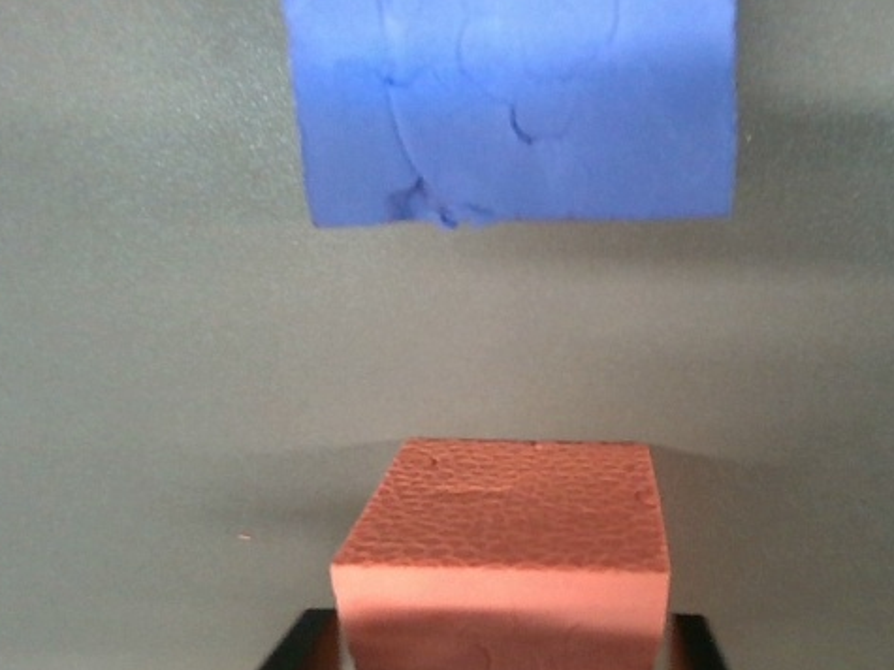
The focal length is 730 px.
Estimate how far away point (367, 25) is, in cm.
9.6
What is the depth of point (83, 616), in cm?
20.0
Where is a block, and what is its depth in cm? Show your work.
Position in the image: (499, 574)
Edge pixels: (347, 638), (659, 638)
Apparent span = 659 - 347 = 312 px
True span ≈ 5.5 cm
Distance = focal length · true span / apparent span = 730 · 5.5 / 312 = 12.9 cm
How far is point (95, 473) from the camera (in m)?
0.186
